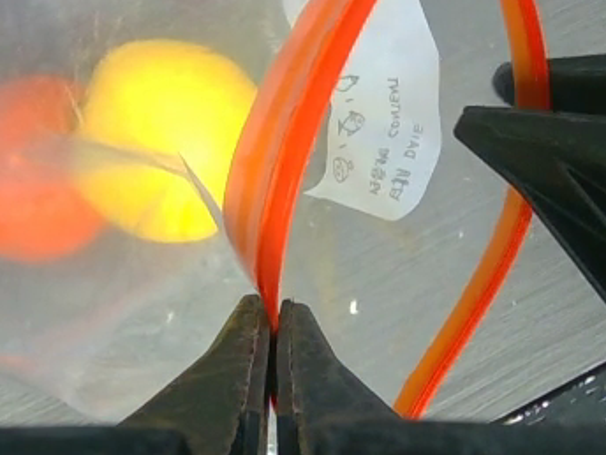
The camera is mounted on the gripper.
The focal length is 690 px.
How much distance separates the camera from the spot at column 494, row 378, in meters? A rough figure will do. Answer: 0.45 meters from the camera.
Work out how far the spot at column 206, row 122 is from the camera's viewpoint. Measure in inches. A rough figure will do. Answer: The camera is 14 inches from the spot at column 206, row 122.
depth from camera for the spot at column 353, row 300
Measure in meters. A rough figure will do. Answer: The depth is 0.41 meters.
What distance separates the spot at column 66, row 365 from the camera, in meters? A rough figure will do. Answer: It's about 0.37 meters away.
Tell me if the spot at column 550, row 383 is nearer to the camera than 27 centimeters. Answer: No.
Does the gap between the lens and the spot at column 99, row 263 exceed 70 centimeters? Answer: No.
